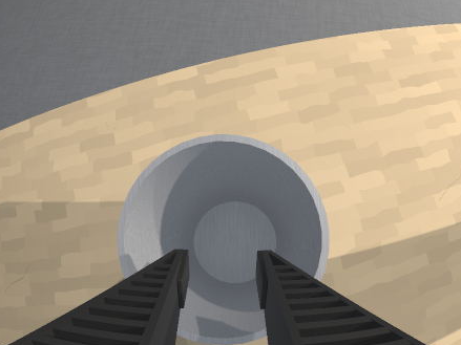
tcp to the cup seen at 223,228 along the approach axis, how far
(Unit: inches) 3.4
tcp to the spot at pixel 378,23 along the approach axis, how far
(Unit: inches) 6.3
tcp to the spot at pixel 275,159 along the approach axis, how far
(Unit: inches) 0.9
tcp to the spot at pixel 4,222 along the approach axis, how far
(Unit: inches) 4.1
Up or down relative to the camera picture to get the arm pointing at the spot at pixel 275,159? up
